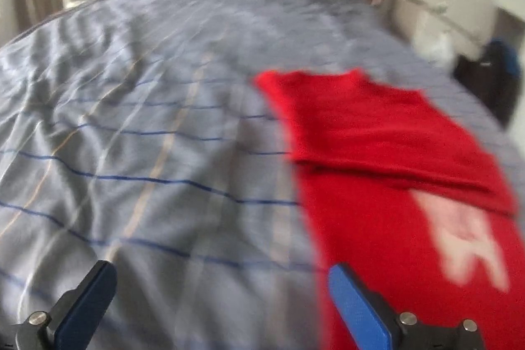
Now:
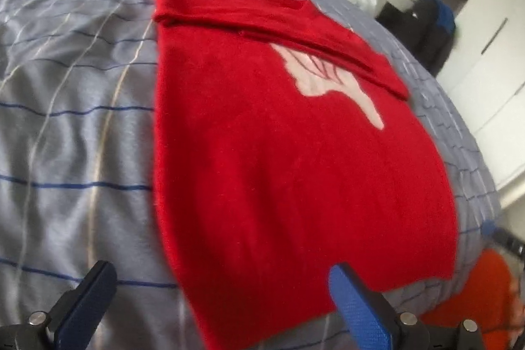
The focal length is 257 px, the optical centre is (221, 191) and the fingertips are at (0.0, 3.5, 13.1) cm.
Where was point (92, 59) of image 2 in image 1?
[223, 244]
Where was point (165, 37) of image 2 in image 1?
[312, 202]
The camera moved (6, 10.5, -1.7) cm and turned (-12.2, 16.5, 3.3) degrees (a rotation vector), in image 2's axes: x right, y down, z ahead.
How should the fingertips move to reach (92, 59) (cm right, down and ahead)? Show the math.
Same point in image 1: (223, 244)
Lens distortion: too large to triangulate
Depth: about 16.2 cm
Right of the camera: about -10.0 cm
Down from the camera: about -10.2 cm
From the fingertips = (right, down, depth) - fingertips = (-10.0, -10.2, 16.2) - (0.0, 3.5, 13.1) = (-10.0, -13.7, 3.1) cm
Between the fingers? no
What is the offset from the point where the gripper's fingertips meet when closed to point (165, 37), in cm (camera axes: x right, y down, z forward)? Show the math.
Same point in image 1: (312, 202)
Lens distortion: too large to triangulate
Depth: about 19.0 cm
Right of the camera: about -4.8 cm
Down from the camera: about -13.4 cm
From the fingertips = (right, down, depth) - fingertips = (-4.8, -13.4, 19.0) - (0.0, 3.5, 13.1) = (-4.8, -16.9, 5.9) cm
Between the fingers? no
